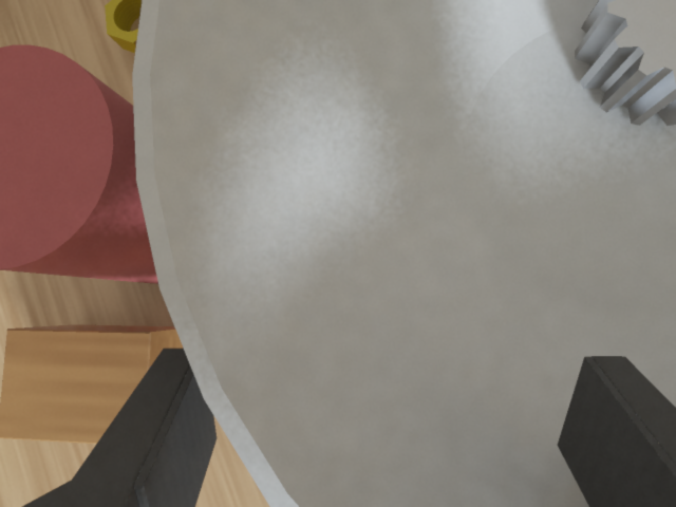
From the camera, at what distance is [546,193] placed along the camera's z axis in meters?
0.118

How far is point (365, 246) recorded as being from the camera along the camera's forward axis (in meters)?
0.110

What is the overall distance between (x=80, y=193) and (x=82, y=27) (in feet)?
0.332

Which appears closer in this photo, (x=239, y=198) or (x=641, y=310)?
(x=239, y=198)

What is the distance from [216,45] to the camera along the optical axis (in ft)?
0.283

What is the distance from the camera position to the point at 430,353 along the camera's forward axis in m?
0.105

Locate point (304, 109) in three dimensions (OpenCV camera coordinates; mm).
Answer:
(-8, -34, 106)

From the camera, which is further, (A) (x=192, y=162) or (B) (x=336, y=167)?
(B) (x=336, y=167)

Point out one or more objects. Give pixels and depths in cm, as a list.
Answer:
- block (74, 378): 10.7 cm
- cylinder (68, 172): 7.7 cm
- nut (123, 21): 14.0 cm

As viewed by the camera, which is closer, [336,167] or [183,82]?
[183,82]

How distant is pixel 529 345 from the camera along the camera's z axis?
11.2cm

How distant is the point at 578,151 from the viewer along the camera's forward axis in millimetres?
118

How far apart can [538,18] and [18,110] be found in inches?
4.90

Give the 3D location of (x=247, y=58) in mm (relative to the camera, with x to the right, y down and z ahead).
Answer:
(-19, -40, 94)

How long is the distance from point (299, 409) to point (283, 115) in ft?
0.205

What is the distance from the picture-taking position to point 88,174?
77mm

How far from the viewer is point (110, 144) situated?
77 millimetres

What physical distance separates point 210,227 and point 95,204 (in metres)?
0.019
